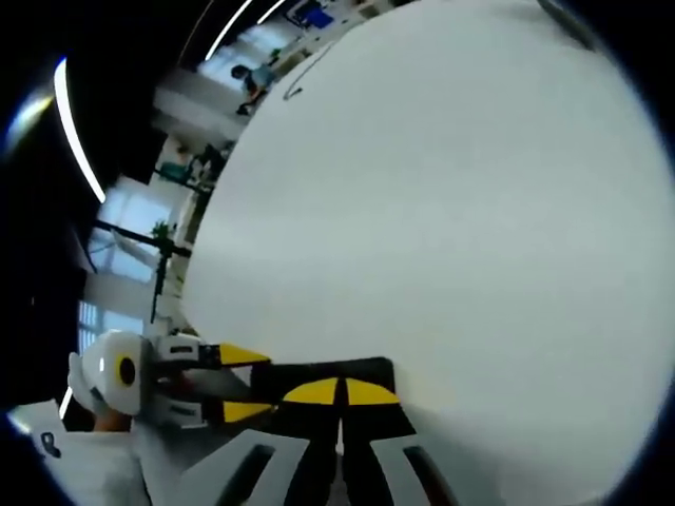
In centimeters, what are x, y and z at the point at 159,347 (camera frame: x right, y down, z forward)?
(-14.0, 6.1, 12.5)

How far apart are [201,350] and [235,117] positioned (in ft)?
13.169

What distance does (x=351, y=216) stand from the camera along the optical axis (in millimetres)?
183

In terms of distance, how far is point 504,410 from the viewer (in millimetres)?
72

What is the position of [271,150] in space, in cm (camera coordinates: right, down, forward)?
(-13.5, -23.9, 38.8)

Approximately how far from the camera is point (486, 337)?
93 millimetres

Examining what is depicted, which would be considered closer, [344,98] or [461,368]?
[461,368]

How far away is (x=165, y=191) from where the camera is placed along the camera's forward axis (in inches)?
92.91

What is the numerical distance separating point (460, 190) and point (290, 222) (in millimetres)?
182

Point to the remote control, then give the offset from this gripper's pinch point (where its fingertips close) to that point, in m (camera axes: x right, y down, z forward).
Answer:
(371, 370), offset (0.008, 0.005, -0.004)

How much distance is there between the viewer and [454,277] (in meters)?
0.114

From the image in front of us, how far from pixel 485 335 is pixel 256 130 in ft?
2.531

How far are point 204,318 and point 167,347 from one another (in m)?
0.307

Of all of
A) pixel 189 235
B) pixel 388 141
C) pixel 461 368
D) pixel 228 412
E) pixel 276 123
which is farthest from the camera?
pixel 189 235

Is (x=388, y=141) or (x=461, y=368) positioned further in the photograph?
(x=388, y=141)

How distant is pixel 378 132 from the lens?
19.1 centimetres

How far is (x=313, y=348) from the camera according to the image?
170 millimetres

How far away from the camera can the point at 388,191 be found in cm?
16.3
